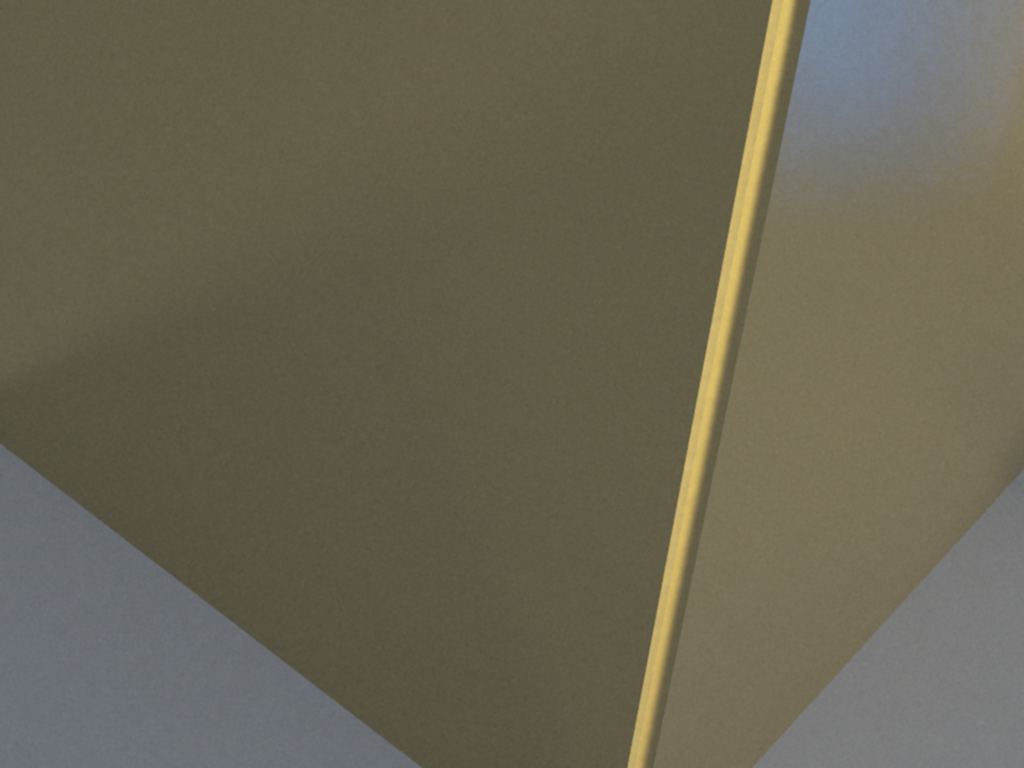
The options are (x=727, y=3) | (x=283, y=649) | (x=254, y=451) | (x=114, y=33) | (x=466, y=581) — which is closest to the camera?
(x=727, y=3)

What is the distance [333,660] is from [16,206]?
0.493 feet

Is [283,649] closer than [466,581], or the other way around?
[466,581]

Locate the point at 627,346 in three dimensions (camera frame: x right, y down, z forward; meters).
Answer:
(0.023, -0.007, 0.413)

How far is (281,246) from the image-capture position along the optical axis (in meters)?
0.48

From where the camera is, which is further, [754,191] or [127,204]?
[127,204]

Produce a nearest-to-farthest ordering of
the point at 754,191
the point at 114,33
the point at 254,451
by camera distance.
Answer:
the point at 754,191 < the point at 114,33 < the point at 254,451

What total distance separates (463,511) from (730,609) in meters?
0.07

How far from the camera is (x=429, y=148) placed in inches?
16.55

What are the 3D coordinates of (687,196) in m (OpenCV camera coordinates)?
(0.032, -0.034, 0.377)

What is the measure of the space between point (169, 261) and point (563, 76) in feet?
0.54

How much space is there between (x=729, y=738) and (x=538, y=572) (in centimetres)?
9.6

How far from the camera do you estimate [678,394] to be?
0.41m

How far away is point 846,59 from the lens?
1.192 feet

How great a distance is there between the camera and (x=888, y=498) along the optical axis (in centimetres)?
54.8

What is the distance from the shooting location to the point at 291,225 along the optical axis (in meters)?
0.47

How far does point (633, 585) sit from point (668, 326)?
79 millimetres

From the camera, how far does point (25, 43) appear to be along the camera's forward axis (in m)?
0.50

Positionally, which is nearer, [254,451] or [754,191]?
[754,191]

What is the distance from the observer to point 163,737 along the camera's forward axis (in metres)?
0.58

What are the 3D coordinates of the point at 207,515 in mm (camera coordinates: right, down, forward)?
(-85, 37, 579)

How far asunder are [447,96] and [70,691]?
255 millimetres

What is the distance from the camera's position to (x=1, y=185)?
552 millimetres
